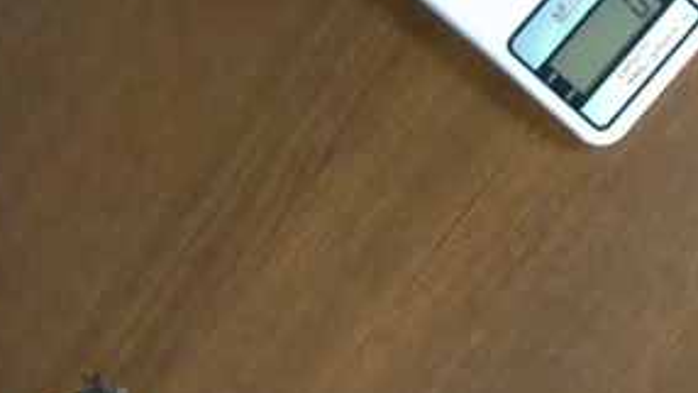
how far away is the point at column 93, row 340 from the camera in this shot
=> About 380 millimetres
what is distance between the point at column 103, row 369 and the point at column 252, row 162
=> About 112 millimetres
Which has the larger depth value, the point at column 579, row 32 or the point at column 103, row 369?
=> The point at column 103, row 369
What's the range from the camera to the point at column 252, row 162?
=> About 365 millimetres
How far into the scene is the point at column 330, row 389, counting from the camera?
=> About 356 millimetres
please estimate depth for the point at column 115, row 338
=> About 377 millimetres
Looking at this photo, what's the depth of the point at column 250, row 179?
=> About 365 millimetres
